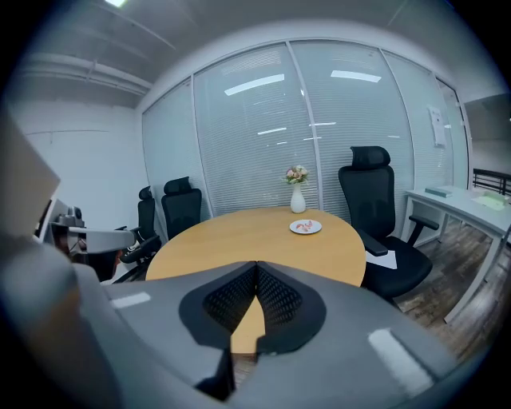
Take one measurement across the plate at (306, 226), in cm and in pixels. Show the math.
Physical size: about 15.0 cm
Edge pixels: (290, 226), (321, 226)
Size in pixels = 321 - 290 = 31 px
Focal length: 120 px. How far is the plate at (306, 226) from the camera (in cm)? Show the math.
Distance from the camera = focal length * physical size / size in pixels = 120 * 15.0 / 31 = 58.1 cm
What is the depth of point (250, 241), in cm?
52.7
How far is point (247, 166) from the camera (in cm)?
104.5
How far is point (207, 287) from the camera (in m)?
0.05
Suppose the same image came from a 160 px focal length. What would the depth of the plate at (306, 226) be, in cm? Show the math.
Distance from the camera = focal length * physical size / size in pixels = 160 * 15.0 / 31 = 77.4 cm
